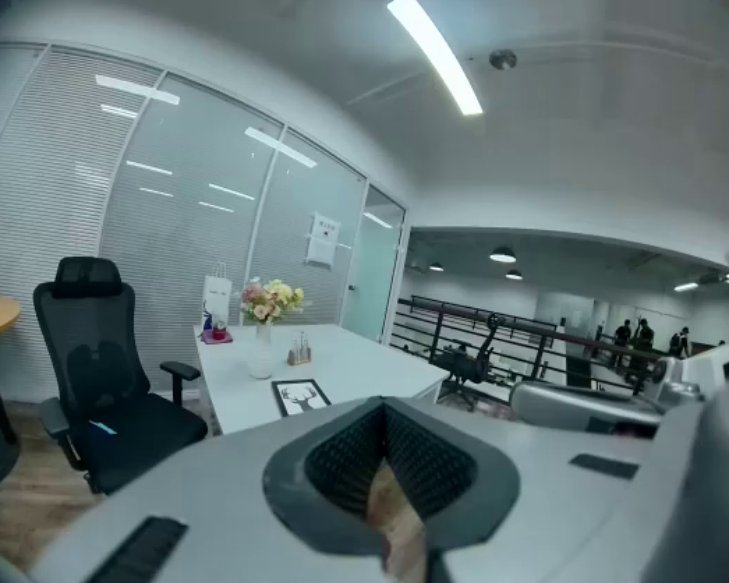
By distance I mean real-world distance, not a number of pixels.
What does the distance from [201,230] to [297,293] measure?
114.7 cm

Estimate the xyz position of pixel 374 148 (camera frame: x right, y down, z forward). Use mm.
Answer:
(98, -1785, 2313)

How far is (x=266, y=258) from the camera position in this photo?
169.2 cm

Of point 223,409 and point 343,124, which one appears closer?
point 223,409

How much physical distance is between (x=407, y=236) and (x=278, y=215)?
197.7 centimetres

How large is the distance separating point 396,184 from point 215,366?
2908mm

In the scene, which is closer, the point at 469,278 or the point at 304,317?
the point at 304,317

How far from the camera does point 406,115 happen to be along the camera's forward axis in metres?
2.311

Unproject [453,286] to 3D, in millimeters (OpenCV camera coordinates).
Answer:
(2687, -146, 5974)

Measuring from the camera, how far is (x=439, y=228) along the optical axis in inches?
112.04

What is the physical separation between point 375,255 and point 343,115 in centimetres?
178.2

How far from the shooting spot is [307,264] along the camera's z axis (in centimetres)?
199.2

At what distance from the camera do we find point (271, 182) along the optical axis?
1.580 meters

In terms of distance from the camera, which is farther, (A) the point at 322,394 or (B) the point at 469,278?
(B) the point at 469,278

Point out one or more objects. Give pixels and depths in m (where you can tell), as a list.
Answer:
- sheet [322,236]: 2.056 m
- white paper bag [220,306]

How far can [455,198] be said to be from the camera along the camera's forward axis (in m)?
2.661

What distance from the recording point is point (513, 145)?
2.054 m

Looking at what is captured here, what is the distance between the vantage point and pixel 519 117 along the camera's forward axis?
181.6 centimetres
